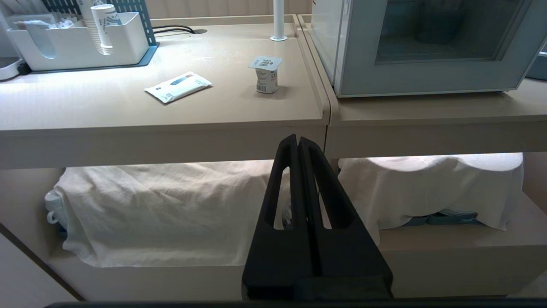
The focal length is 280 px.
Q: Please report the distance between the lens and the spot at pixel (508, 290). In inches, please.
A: Roughly 41.3 inches.
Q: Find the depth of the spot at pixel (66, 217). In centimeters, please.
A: Roughly 84.6 centimeters.
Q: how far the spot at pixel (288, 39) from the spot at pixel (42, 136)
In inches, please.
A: Roughly 27.8 inches.
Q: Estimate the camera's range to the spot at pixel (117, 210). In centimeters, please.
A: Roughly 85.6 centimeters.
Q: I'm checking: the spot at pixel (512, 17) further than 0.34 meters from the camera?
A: Yes.
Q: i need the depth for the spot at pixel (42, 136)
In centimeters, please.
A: Roughly 53.3 centimeters.
